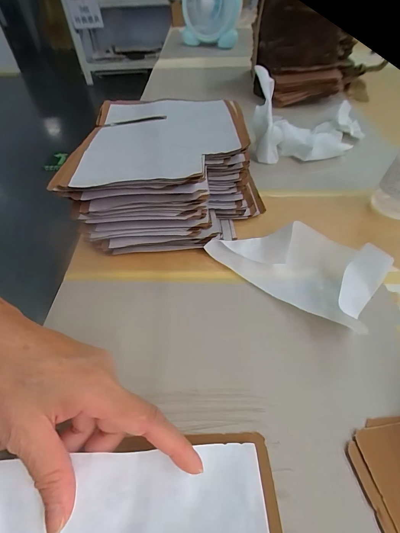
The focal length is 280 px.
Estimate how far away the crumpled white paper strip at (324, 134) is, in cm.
49.7
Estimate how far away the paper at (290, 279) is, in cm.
31.3
